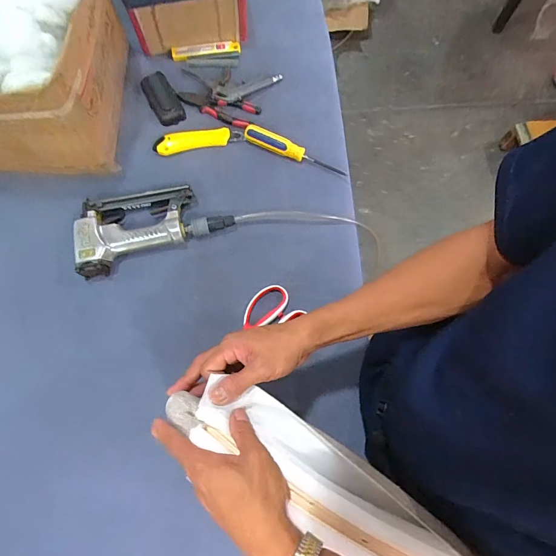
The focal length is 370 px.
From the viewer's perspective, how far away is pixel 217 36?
71.8 cm

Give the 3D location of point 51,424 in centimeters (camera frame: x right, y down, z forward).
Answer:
(-33.0, 21.3, 53.3)

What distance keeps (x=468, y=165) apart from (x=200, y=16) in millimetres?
1264

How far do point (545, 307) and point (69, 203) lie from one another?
67.6 cm

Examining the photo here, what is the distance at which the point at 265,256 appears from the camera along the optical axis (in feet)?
2.02

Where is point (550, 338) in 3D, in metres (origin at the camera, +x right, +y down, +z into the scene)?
(0.170, 0.038, 0.228)

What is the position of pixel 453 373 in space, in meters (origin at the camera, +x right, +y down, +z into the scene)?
(0.159, 0.087, 0.332)

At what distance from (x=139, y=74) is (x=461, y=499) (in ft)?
2.68

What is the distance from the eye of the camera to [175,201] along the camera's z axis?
62.3 centimetres

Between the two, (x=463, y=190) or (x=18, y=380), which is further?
(x=463, y=190)

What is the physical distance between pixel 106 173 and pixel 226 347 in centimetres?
42.4

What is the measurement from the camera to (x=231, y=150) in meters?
0.67

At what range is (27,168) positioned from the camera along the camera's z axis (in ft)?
2.05

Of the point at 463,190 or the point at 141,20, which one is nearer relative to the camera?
the point at 141,20

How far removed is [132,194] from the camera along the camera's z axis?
0.63 m

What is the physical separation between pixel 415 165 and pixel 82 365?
1.44m

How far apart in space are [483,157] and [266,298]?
141.6 cm

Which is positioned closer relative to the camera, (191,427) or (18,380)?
(191,427)

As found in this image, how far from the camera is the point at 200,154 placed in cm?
67.0

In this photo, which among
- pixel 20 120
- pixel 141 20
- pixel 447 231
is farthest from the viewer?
pixel 447 231

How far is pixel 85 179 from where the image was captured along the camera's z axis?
633 millimetres

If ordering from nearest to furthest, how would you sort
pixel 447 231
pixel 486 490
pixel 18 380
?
1. pixel 486 490
2. pixel 18 380
3. pixel 447 231

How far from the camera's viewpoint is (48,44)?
1.626 feet
